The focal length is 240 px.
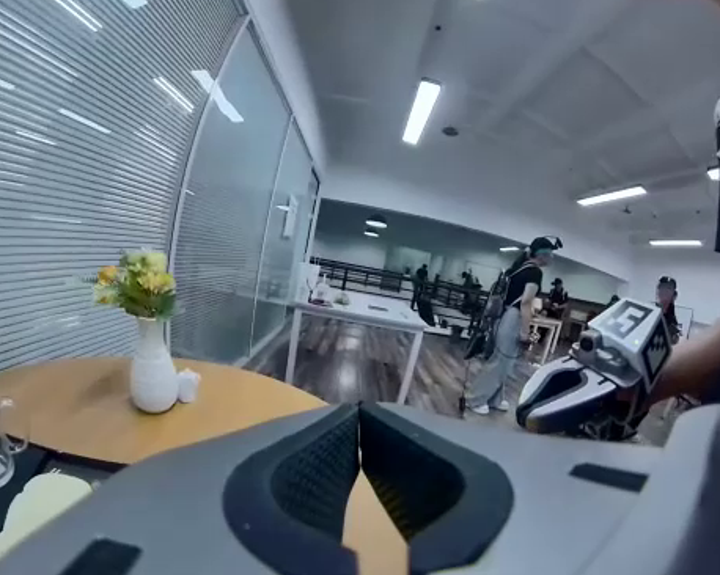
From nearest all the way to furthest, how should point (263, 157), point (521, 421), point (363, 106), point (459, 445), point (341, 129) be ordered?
point (459, 445) < point (521, 421) < point (263, 157) < point (363, 106) < point (341, 129)

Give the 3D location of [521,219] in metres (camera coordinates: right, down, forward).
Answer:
(2.897, -1.210, 3.687)

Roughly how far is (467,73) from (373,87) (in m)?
1.148

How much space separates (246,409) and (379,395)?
1.728 m

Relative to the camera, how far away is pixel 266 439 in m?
0.070

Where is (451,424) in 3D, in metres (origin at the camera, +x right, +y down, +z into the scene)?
(0.035, 0.052, 0.080)

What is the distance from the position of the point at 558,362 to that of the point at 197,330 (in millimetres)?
1583

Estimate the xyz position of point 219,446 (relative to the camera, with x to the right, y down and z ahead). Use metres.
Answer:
(-0.046, 0.053, 0.062)

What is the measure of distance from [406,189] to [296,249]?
209.0cm

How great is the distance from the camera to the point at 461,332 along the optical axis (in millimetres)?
4131

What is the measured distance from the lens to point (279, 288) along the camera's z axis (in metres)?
2.747

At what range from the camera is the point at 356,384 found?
2.110 m

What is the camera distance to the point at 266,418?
458 mm

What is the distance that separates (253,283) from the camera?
199.2 centimetres

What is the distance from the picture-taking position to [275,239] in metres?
2.353

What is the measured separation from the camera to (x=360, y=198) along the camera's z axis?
12.591ft

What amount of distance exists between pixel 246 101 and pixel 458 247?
4.166 m

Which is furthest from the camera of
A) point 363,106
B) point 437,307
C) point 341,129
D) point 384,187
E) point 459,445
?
point 437,307

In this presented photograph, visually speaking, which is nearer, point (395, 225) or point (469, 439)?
point (469, 439)

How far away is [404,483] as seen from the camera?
7.5 centimetres

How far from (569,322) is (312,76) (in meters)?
6.329

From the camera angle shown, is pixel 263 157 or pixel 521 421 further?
pixel 263 157

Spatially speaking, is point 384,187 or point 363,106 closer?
point 363,106
